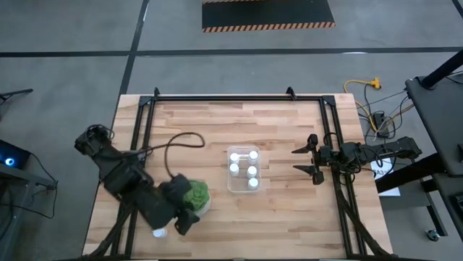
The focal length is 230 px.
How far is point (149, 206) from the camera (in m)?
0.46
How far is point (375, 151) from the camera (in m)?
0.86
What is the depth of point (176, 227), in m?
0.55
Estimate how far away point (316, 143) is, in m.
0.88
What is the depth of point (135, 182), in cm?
54.3
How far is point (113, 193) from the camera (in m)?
0.49
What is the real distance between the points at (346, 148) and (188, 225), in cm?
56.9
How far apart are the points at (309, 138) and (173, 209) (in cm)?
58.4
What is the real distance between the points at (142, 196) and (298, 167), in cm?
57.1
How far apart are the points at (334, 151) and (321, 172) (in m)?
0.10
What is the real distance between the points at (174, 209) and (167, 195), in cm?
4.5
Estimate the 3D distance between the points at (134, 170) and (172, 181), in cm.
12.2
